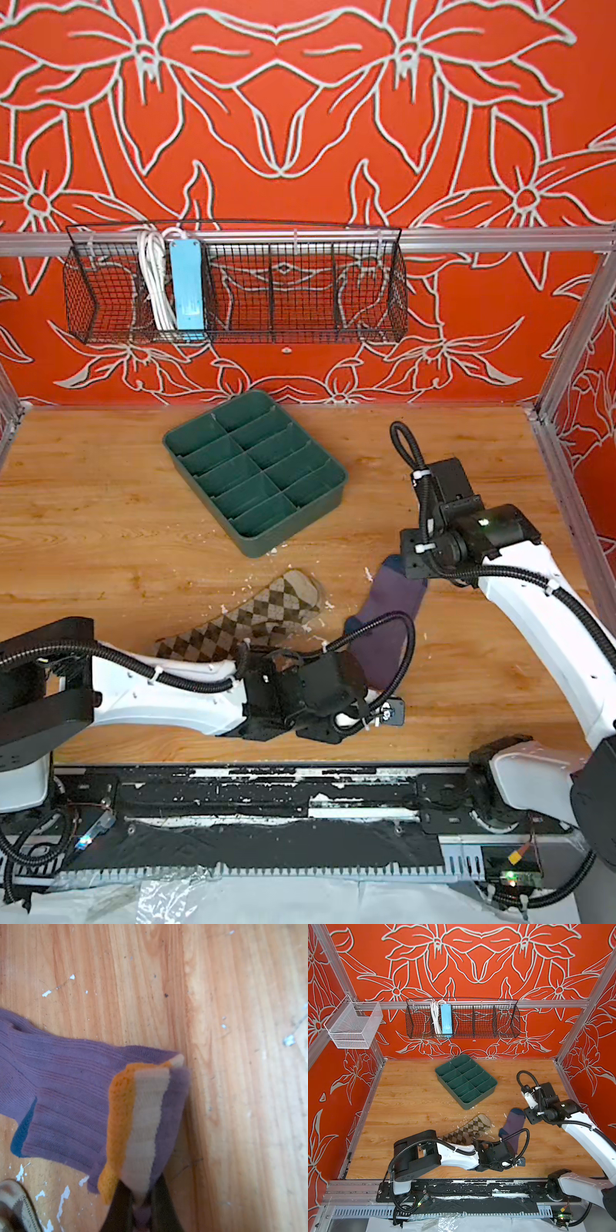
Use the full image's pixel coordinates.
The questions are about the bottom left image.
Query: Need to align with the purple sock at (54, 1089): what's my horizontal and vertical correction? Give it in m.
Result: 0.063 m left and 0.018 m up
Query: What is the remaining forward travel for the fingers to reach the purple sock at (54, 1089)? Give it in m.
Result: 0.053 m
